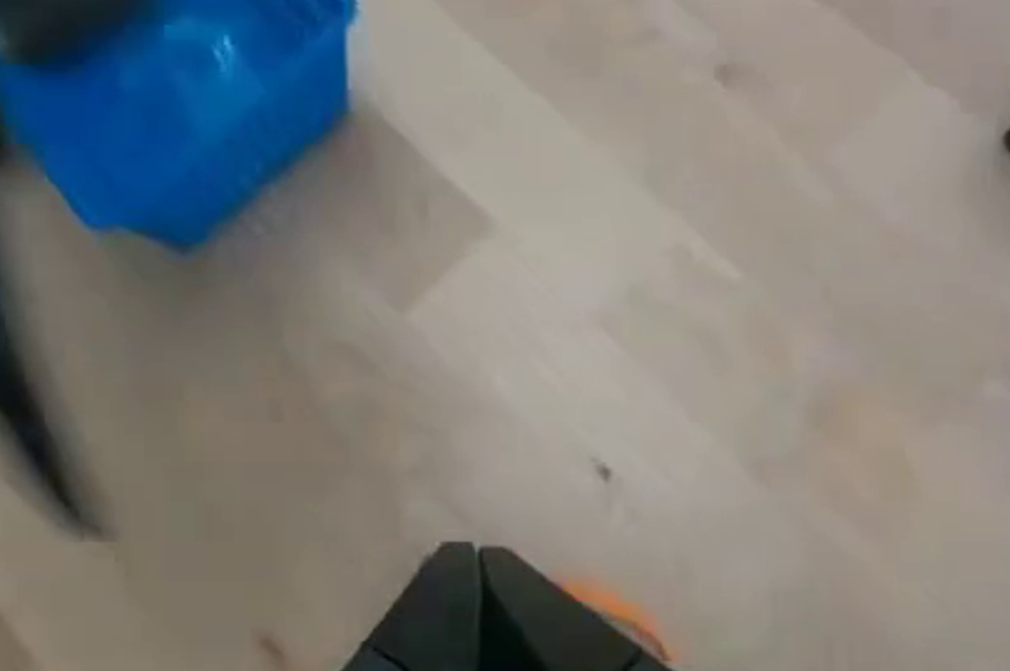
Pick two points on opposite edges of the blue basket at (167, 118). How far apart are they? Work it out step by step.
Physical span ≈ 10.7 cm
Opposite edges: (46, 170), (343, 42)
Apparent span = √((343 - 46)² + (170 - 42)²) = 323 px
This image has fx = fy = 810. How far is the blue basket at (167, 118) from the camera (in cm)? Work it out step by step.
Depth = focal length × physical span / apparent span = 810 × 10.7 / 323 = 26.8 cm
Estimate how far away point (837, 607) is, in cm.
25.5
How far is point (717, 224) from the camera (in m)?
0.283
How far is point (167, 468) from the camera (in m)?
0.303
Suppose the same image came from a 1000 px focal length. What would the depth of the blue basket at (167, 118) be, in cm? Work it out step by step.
Depth = focal length × physical span / apparent span = 1000 × 10.7 / 323 = 33.1 cm
